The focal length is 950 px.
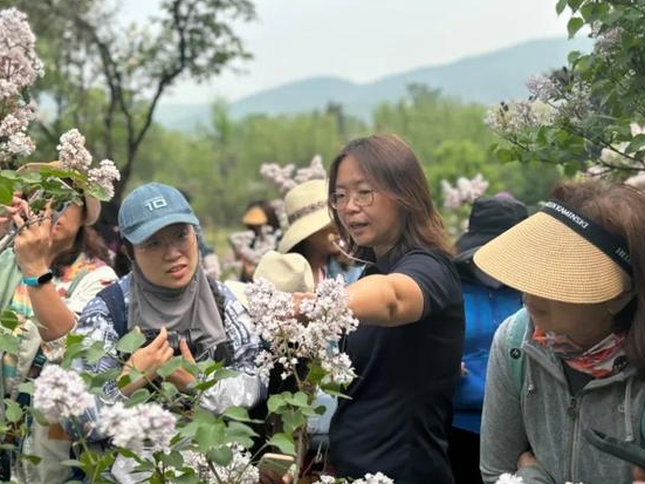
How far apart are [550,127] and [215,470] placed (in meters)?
1.52

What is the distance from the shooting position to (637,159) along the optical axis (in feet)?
9.67

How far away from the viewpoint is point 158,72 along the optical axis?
1292cm

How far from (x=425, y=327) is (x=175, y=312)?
84 cm

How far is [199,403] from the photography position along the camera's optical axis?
199 centimetres

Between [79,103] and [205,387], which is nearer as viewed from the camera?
[205,387]

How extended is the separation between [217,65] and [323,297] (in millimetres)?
11079

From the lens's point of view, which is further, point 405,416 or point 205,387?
point 405,416

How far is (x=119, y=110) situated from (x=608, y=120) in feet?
38.6

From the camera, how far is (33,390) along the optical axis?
1.72 meters

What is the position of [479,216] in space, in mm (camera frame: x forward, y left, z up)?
(4319, -709, 116)

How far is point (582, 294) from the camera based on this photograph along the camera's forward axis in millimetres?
2108

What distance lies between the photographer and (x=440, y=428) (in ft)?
9.68

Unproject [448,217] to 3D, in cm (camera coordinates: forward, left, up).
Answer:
(1234, -163, 32)

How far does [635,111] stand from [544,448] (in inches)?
42.4

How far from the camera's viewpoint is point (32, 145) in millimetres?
2412

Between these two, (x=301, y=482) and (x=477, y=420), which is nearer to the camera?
(x=301, y=482)

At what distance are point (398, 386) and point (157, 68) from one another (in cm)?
1075

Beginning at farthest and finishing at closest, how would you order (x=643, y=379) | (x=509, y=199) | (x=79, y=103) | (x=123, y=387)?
(x=79, y=103) → (x=509, y=199) → (x=643, y=379) → (x=123, y=387)

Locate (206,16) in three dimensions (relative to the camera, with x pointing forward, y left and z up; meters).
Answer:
(12.25, 1.49, 2.89)

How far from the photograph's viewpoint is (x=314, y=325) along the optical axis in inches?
78.1

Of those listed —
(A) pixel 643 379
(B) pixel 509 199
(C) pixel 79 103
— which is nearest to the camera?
(A) pixel 643 379

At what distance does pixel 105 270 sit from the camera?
12.4 feet
